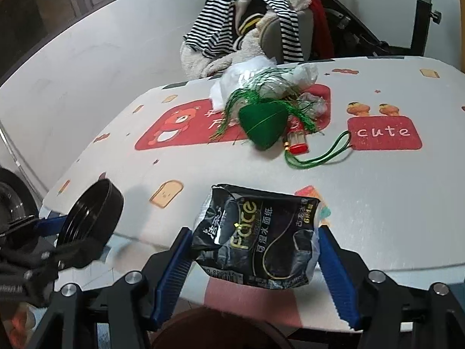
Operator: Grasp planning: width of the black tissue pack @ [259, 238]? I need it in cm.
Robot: 6.1
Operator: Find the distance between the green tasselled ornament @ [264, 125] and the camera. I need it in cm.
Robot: 26.9
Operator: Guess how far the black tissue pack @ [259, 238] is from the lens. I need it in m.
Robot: 0.107
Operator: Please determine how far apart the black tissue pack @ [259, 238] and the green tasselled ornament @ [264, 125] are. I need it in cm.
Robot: 18.4
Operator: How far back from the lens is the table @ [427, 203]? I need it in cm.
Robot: 17.0
